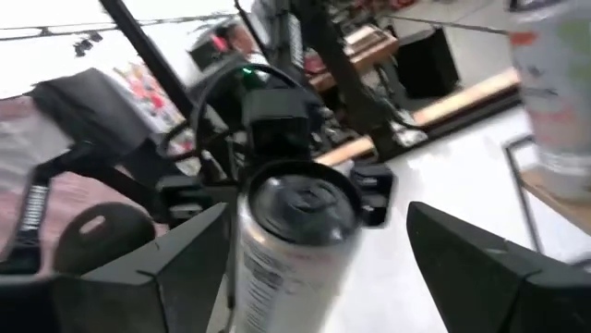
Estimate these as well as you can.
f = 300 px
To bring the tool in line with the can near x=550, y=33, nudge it right.
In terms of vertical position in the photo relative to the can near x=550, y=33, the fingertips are further down.
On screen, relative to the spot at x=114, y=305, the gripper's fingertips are higher.
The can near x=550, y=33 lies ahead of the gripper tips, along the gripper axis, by 9 centimeters.
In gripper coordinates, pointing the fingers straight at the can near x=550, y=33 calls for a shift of 14 centimeters right and 7 centimeters up.
